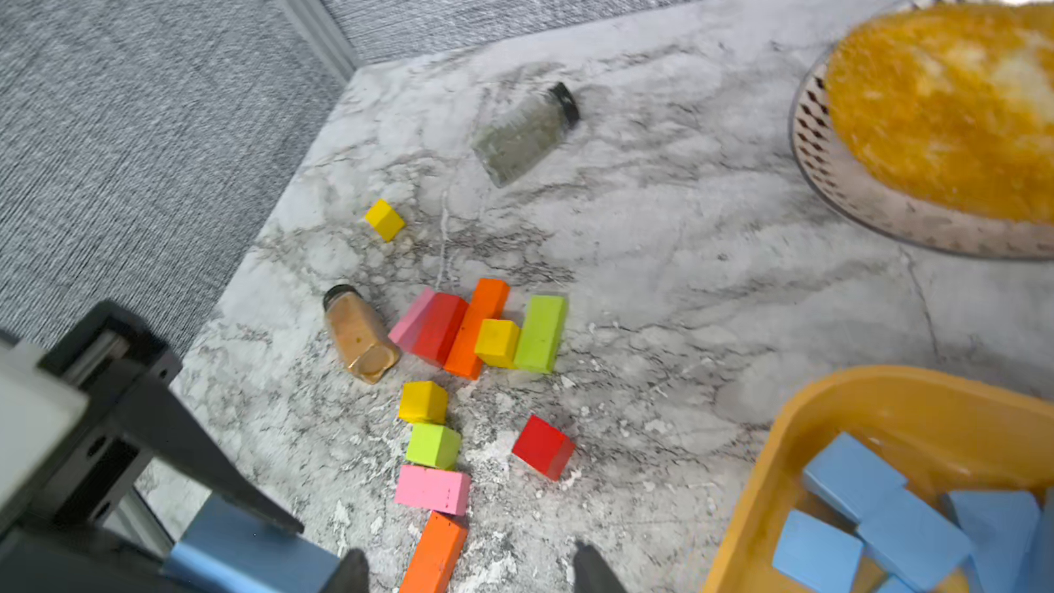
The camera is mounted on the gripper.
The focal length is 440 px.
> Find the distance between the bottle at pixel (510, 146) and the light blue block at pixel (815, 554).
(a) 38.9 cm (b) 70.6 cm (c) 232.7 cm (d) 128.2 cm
(a) 38.9 cm
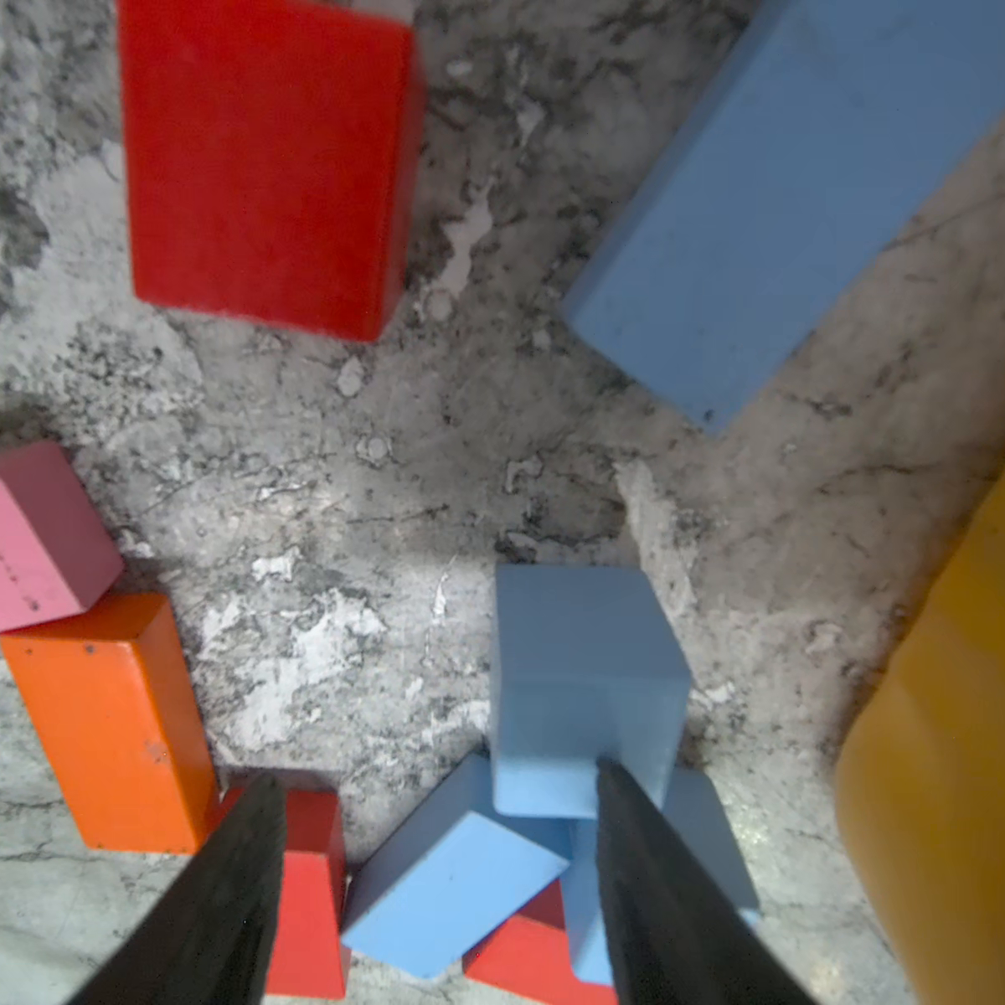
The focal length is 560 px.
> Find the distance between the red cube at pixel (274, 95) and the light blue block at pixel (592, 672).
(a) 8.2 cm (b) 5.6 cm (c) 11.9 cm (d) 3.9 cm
(a) 8.2 cm
